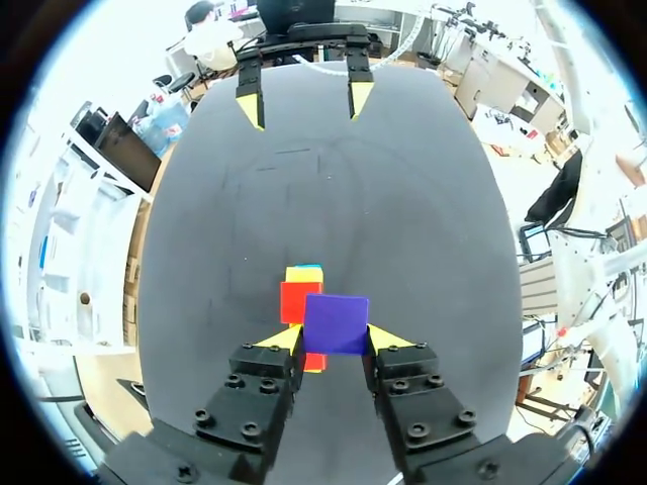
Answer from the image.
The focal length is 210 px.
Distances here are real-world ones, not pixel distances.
distance from the point at (x=266, y=204) to the point at (x=435, y=198) is roughly 26.0 centimetres
Going straight from the point at (x=225, y=214) to the point at (x=226, y=219) covers 0.9 centimetres.
The straight-line distance between the point at (x=203, y=101) and the point at (x=236, y=289) is 53.0 centimetres.
The range from the camera to the point at (x=459, y=192) is 30.5 centimetres.
